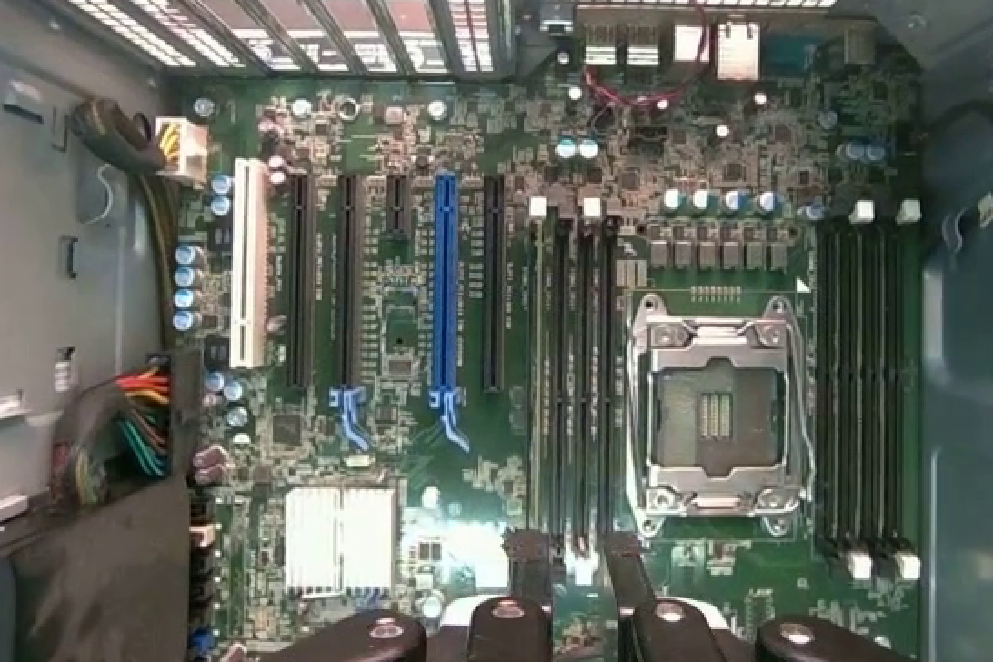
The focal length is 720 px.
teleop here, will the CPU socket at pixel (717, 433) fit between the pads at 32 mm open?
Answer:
no
